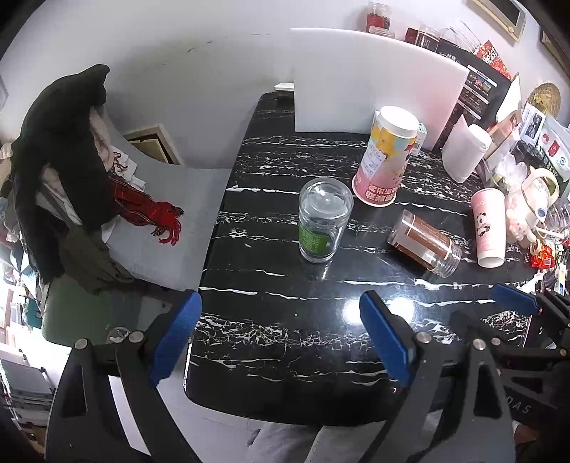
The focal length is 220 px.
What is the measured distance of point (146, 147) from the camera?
0.815 metres

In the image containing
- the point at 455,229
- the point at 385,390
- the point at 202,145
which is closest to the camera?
the point at 385,390

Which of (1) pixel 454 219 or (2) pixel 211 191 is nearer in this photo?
(1) pixel 454 219

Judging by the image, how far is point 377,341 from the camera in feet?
0.293

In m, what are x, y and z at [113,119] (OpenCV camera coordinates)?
(-0.768, -0.497, 0.688)

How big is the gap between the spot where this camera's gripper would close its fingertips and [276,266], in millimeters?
203

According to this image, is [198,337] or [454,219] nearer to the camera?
[198,337]

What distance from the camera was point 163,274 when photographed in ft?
2.131

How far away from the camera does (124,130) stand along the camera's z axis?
2.484 ft

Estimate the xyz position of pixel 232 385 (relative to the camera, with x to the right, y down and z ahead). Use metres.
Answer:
(-0.070, 0.225, 0.248)

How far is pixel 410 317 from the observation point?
27.3 cm

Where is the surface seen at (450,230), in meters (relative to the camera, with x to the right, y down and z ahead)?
(0.331, 0.005, 0.335)

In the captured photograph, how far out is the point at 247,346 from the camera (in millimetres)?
276

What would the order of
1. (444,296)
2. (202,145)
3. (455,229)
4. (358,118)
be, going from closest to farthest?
(444,296) < (455,229) < (358,118) < (202,145)

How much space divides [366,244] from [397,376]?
11.45 inches

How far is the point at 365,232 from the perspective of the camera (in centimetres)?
34.8

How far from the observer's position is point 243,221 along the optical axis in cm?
37.4

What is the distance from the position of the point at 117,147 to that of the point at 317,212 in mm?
814

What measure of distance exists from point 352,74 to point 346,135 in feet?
0.513

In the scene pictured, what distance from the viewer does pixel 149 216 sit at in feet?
2.331

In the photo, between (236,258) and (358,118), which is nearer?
(236,258)

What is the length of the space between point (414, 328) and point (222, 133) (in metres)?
0.850

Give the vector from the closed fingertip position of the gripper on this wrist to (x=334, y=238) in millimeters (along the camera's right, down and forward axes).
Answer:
(64, -22, 127)

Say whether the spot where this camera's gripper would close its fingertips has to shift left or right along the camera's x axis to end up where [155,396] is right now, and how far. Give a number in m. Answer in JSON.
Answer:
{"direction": "left", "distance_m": 0.040}

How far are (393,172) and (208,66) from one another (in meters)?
0.626

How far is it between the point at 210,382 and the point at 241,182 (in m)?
0.358

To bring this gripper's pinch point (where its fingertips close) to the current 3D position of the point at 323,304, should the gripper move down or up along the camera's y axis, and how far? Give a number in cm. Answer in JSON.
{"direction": "down", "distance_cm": 7.6}
